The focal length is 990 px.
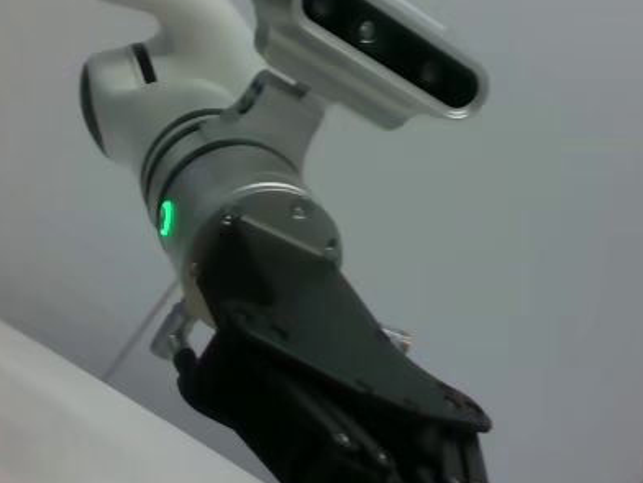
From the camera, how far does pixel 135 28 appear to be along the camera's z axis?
78.1 cm

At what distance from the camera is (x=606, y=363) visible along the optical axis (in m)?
0.891

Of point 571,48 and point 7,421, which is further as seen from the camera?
point 571,48

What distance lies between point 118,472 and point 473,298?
339 mm

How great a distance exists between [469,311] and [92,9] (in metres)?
0.403

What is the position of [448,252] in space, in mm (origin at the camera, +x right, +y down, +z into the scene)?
(110, 9, 855)

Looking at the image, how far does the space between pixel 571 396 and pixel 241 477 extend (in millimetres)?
300

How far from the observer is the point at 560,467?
907mm

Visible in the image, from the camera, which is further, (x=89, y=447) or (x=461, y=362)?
(x=461, y=362)

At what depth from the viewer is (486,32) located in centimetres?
81.4

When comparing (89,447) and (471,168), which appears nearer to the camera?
(89,447)

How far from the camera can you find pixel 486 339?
877mm

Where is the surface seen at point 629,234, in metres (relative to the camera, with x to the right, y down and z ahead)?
(0.271, -0.006, 0.867)

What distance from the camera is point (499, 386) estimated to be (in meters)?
0.888

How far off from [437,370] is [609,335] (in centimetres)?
15.8

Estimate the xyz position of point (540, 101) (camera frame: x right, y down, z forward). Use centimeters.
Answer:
(18.6, -11.9, 83.2)

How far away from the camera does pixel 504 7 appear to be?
2.661 feet

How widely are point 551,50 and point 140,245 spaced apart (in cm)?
38.0

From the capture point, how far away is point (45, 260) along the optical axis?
2.676 ft

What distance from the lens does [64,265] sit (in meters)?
0.819

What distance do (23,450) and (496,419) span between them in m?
0.431
